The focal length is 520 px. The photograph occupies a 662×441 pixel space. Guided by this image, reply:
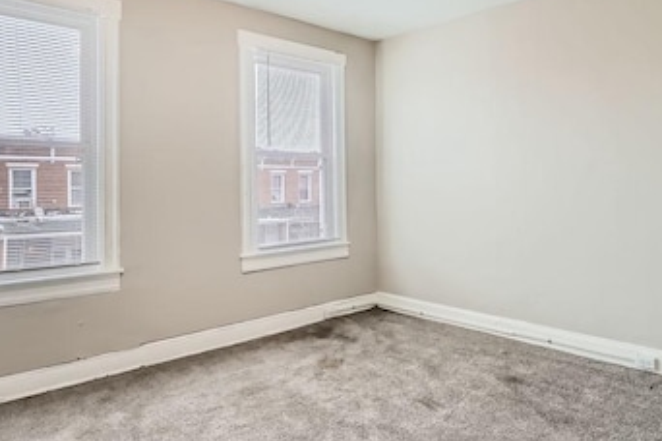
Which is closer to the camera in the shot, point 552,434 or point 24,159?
point 552,434

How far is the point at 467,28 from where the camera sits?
4021 millimetres

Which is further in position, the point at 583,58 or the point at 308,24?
the point at 308,24

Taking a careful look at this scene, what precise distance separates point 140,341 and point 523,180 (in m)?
2.87

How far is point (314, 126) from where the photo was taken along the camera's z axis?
4.47m

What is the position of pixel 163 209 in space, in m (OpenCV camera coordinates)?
(-1.10, -0.09, 3.60)

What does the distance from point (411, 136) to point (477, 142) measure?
0.69 metres

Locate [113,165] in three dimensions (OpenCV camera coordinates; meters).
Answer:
(-1.34, -0.36, 3.35)

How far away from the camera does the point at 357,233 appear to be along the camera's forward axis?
4.79 meters

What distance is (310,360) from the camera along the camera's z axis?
11.6 ft

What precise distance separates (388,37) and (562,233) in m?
2.37

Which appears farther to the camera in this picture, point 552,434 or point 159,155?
point 159,155

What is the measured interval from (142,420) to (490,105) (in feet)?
10.2

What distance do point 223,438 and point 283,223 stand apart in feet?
6.65

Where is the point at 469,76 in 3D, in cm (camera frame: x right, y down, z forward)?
(114, -118, 405)

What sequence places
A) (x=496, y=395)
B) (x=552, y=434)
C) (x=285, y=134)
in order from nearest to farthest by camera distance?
(x=552, y=434)
(x=496, y=395)
(x=285, y=134)

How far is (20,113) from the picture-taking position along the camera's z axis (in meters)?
3.02

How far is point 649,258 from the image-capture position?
3.13m

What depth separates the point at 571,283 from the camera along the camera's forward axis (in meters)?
3.53

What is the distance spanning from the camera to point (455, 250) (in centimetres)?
427

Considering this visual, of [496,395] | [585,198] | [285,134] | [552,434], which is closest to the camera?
[552,434]

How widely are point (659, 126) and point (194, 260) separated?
3.18 meters

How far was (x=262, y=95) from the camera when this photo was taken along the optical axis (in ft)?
13.4
